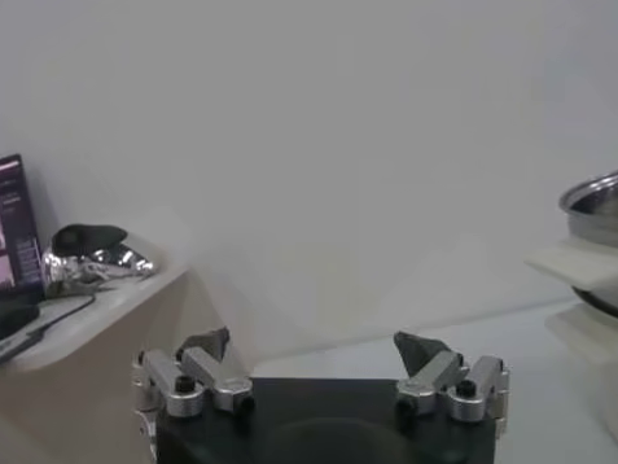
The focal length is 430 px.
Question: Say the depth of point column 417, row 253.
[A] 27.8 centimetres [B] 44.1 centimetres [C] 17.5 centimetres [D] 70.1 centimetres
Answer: [D]

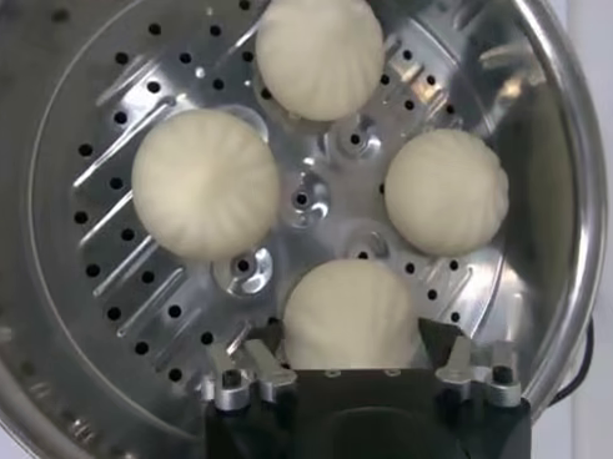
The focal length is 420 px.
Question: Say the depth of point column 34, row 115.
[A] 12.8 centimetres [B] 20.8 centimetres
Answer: [B]

